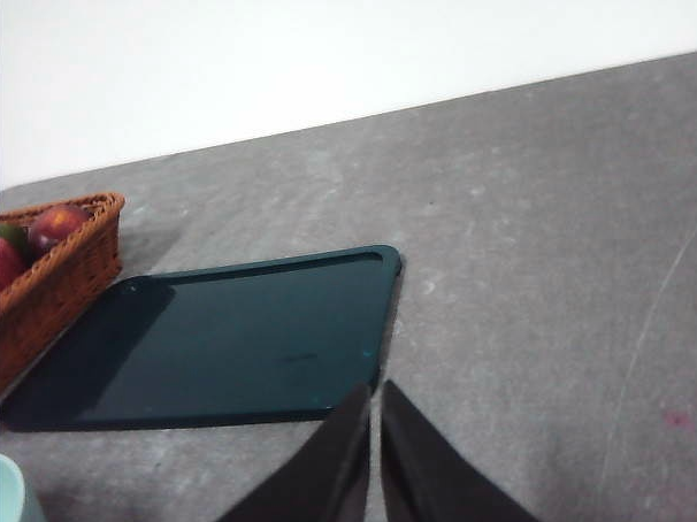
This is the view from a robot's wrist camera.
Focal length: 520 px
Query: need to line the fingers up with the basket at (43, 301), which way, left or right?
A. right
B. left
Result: B.
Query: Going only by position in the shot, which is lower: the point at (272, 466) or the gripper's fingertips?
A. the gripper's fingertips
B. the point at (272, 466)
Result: B.
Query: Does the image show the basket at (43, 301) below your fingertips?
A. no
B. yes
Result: A.
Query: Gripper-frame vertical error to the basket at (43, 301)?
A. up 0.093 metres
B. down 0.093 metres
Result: B.
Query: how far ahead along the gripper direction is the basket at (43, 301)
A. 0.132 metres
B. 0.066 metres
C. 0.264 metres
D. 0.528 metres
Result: C.
